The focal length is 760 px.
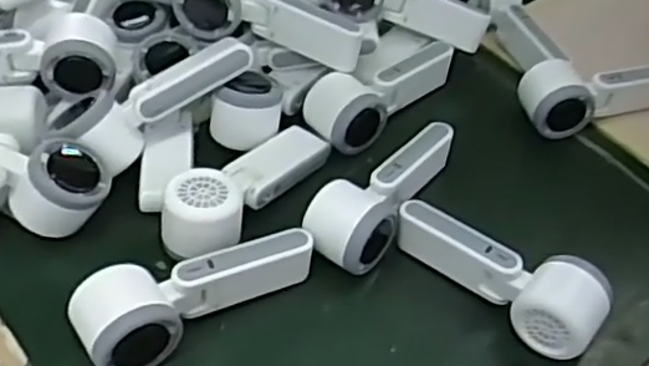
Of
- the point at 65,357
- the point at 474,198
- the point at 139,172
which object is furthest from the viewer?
the point at 474,198

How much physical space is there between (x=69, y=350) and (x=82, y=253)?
8.9 cm

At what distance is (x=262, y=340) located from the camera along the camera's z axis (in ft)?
1.77

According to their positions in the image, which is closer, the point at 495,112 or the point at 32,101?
the point at 32,101

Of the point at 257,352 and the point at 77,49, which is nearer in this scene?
the point at 257,352

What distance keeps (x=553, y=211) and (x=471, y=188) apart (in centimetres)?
9.5

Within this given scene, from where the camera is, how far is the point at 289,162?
0.62 m

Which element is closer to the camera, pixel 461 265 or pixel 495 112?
pixel 461 265

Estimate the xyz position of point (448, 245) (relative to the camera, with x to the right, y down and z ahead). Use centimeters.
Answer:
(9.3, 4.7, 56.7)

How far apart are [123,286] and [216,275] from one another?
0.199 ft

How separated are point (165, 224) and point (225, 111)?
12.7cm

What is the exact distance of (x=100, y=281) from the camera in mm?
512

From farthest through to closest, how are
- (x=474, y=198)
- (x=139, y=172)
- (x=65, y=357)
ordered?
(x=474, y=198), (x=139, y=172), (x=65, y=357)

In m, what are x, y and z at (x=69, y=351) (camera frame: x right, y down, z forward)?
(-0.171, 0.113, 0.522)

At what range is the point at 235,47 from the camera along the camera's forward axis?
61.8 cm

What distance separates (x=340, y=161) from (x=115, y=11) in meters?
0.25

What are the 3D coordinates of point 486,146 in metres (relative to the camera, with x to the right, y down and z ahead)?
(0.155, -0.035, 0.721)

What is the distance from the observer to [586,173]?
63.1 centimetres

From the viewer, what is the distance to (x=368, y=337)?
1.790ft

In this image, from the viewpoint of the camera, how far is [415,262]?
598 mm

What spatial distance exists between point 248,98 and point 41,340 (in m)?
0.24

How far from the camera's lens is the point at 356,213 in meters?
0.55

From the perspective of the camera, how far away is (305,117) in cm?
66.4
